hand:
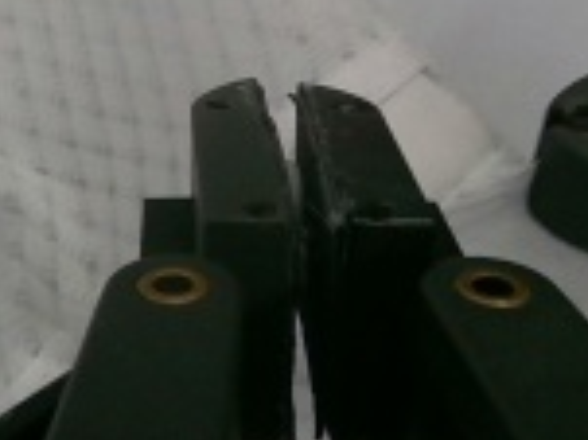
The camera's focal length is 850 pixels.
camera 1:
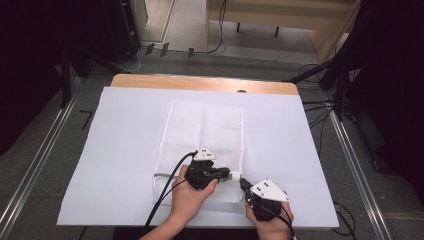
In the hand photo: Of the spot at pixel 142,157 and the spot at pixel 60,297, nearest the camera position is the spot at pixel 60,297.
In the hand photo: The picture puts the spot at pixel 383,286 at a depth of 8cm.
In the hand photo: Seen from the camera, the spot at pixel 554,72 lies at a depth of 23cm.
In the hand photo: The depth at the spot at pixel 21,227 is 14cm.
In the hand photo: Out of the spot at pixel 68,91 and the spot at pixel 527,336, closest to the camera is the spot at pixel 527,336.
